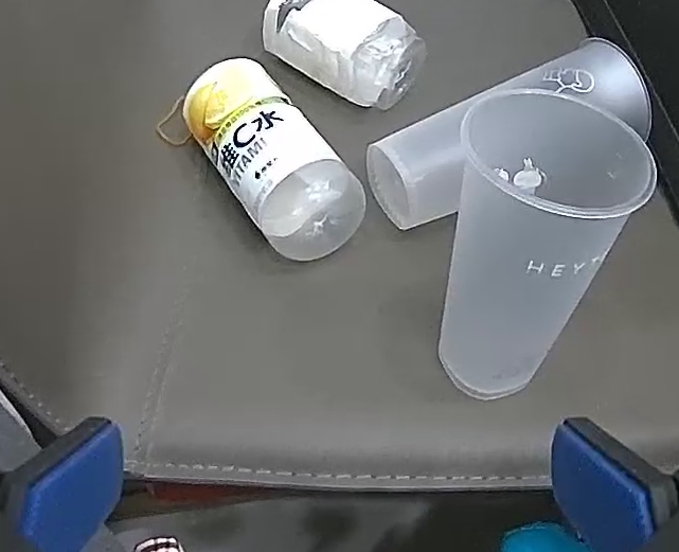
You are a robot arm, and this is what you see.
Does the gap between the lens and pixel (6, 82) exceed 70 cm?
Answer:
No
